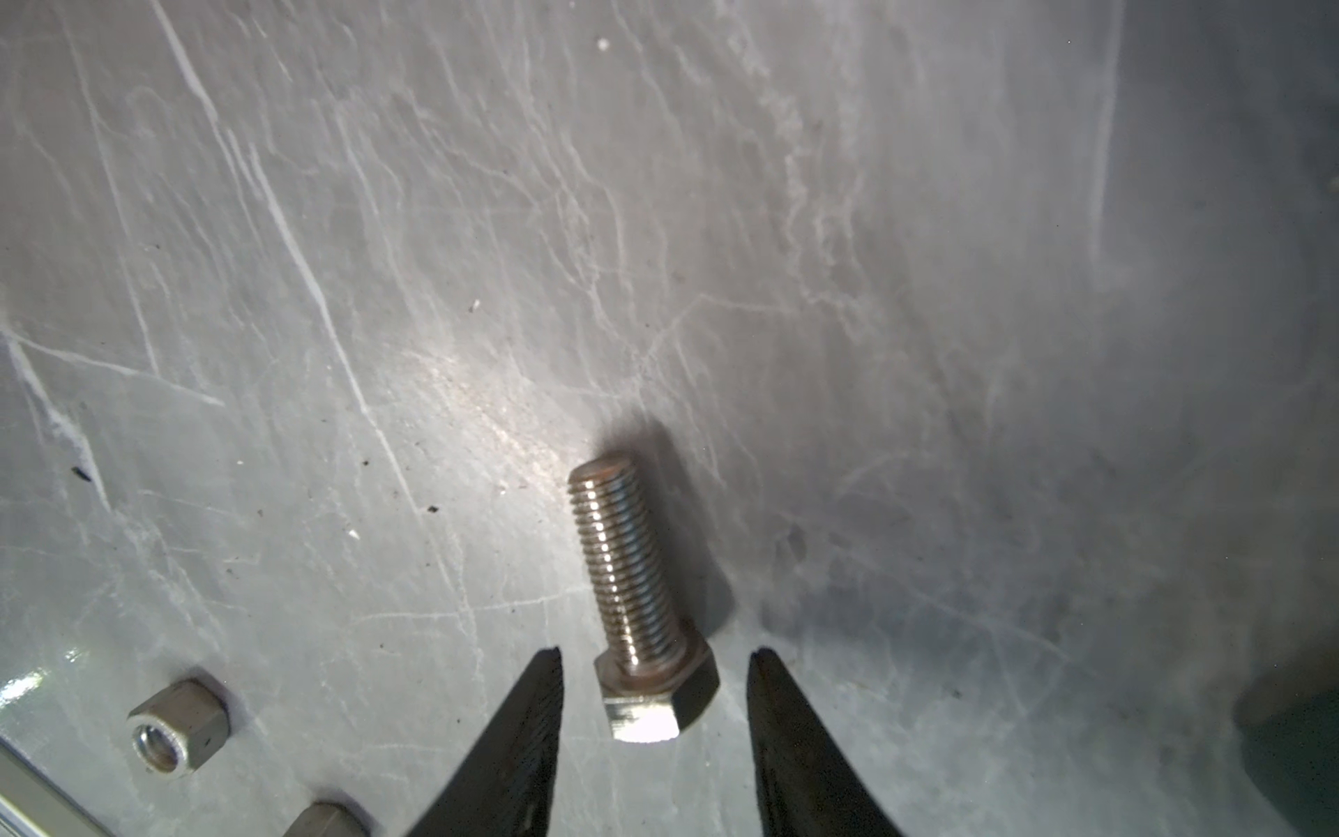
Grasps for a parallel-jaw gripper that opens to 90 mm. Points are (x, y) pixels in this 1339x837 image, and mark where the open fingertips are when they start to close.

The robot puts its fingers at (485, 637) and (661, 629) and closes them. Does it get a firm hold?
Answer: No

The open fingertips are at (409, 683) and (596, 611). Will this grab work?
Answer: No

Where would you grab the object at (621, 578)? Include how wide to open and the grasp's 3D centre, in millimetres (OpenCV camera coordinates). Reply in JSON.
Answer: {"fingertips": [[547, 600], [720, 543]], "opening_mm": 44, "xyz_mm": [-6, 34, 103]}

